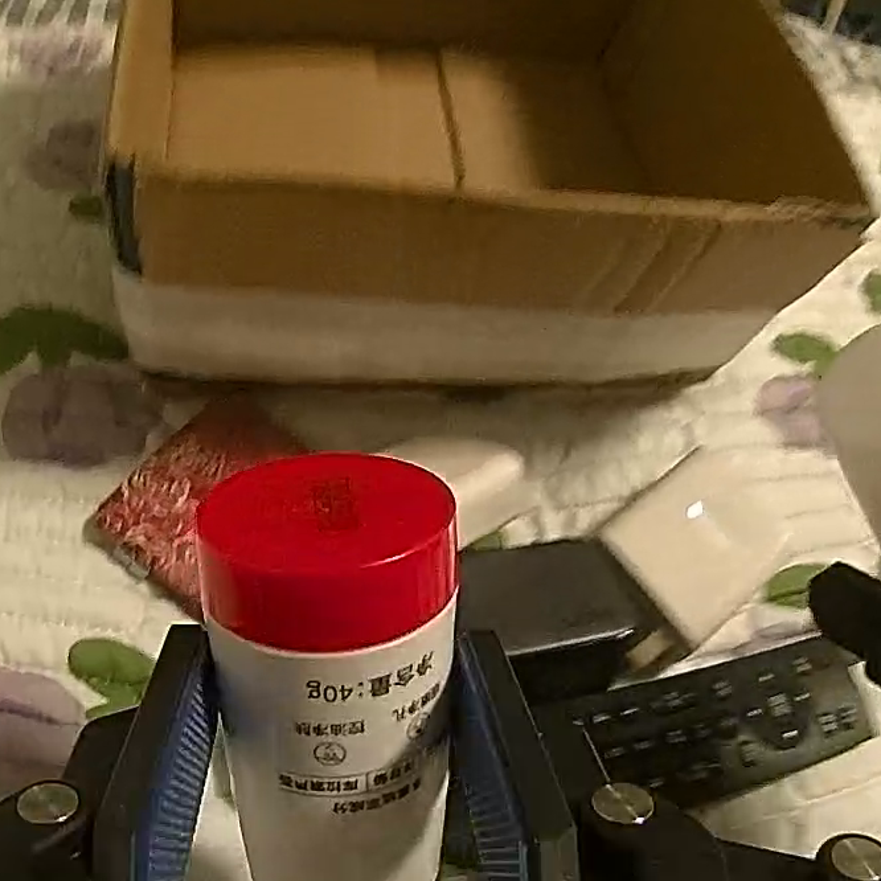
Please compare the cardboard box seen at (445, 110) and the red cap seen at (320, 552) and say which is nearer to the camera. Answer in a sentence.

The red cap is nearer.

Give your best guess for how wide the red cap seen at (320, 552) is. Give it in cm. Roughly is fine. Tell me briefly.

3 cm, roughly.

